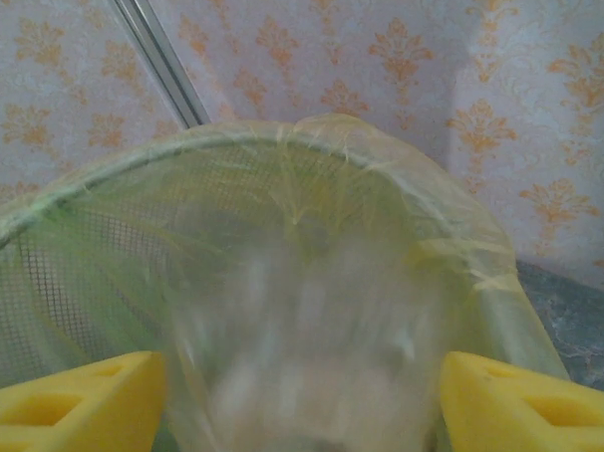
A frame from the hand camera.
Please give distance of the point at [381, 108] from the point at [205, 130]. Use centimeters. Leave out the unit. 22
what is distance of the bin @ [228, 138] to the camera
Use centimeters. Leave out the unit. 21
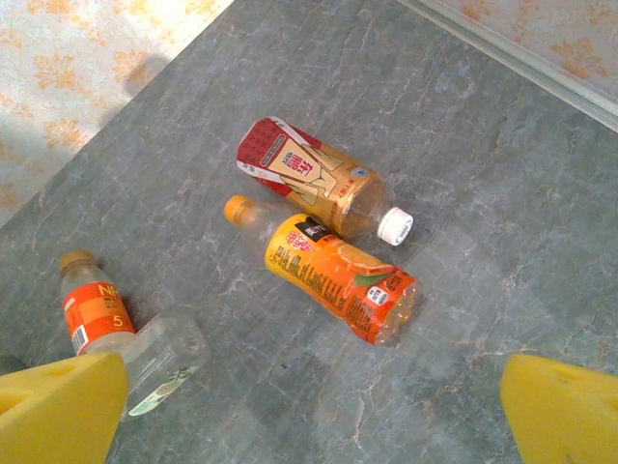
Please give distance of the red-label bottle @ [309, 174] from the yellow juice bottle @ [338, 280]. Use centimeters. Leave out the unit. 10
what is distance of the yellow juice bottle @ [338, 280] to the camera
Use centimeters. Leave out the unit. 30
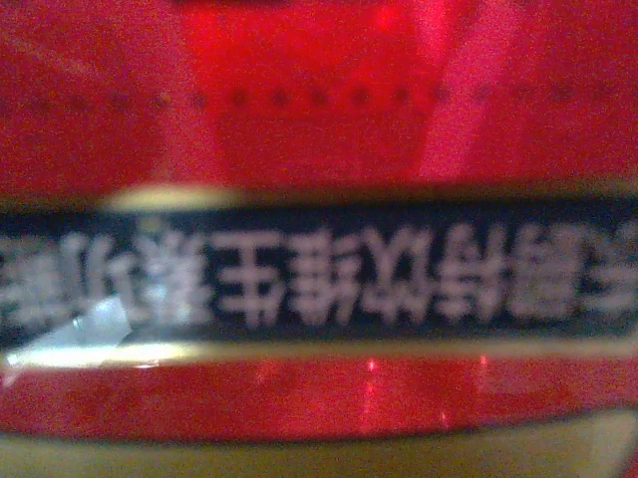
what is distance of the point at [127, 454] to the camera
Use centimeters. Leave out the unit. 5
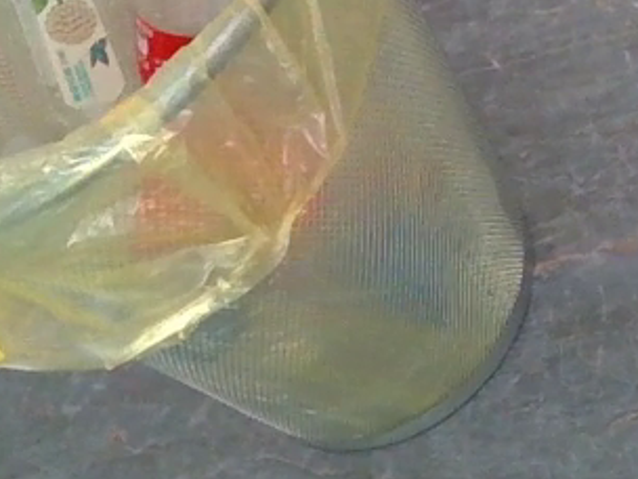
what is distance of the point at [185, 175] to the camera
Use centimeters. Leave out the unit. 27
